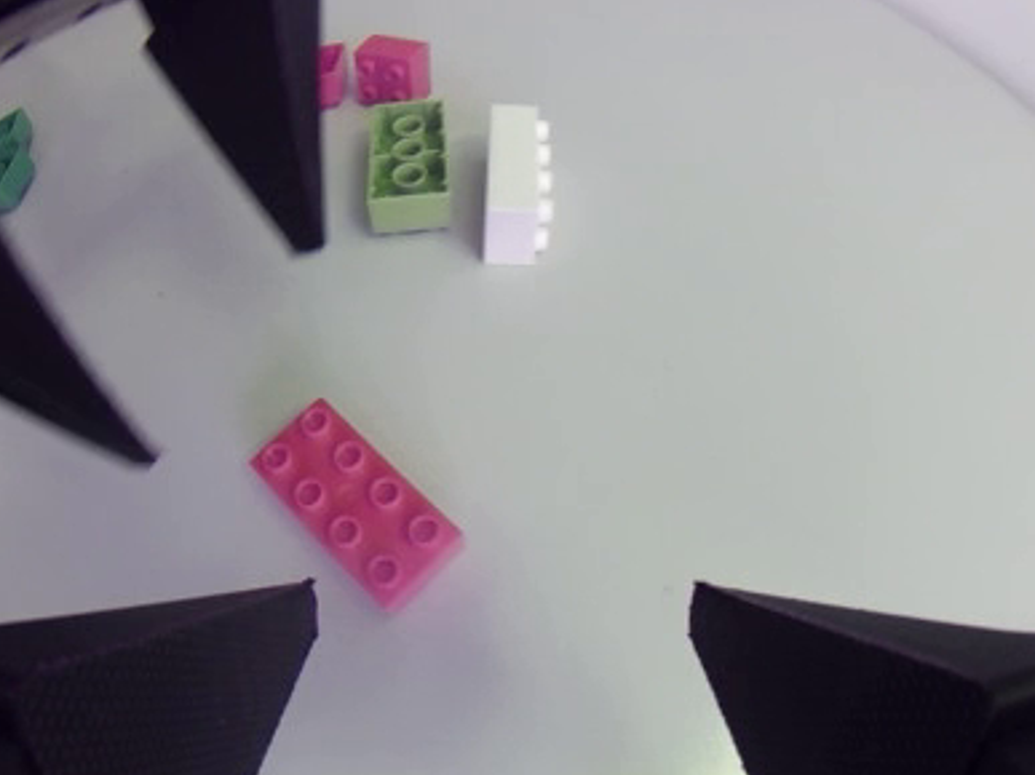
Does the red brick located at (354, 501) have a width smaller than 1.3 cm? Write 1 for yes and 0 for no.

0

vertically in the picture, does the lime brick located at (405, 159) go down or up to reach the red brick located at (354, 501)?

down

Must the red brick located at (354, 501) go left or right to be in the horizontal centre of the picture?

right

With respect to the white brick located at (514, 185), is the red brick located at (354, 501) on the right or the left as seen in the photo?

left

